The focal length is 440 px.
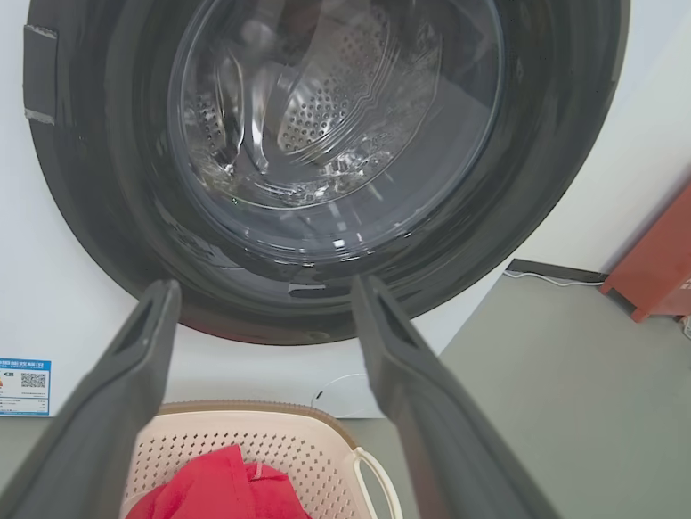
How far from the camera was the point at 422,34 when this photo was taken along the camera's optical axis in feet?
1.193

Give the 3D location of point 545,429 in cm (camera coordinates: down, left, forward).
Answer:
(28.0, -32.4, 79.0)

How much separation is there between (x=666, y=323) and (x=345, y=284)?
121.8 cm

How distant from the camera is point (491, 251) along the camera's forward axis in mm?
454

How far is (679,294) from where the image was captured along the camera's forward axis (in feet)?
4.004

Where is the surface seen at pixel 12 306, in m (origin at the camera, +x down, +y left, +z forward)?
(0.047, 0.316, 0.363)

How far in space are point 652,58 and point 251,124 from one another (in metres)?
0.369

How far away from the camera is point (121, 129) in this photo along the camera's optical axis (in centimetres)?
29.4

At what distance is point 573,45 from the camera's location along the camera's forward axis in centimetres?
36.3

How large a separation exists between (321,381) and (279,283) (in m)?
0.209

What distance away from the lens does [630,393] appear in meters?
0.967

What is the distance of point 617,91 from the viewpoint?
0.431 m

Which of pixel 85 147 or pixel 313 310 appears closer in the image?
pixel 85 147

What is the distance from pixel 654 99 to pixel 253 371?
3.322 ft

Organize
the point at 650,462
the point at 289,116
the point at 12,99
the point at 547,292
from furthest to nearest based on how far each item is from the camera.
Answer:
the point at 547,292 > the point at 650,462 > the point at 289,116 > the point at 12,99

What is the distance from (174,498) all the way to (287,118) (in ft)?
1.333

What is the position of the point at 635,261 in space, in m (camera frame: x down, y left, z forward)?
(0.003, -0.750, 1.255)

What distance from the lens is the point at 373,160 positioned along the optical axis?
434 millimetres

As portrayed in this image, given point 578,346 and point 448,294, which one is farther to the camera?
point 578,346

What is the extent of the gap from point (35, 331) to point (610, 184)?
1.189 metres

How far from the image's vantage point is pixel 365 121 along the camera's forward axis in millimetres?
406

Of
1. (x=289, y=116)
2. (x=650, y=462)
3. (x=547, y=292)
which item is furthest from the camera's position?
(x=547, y=292)

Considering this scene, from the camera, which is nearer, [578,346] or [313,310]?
[313,310]
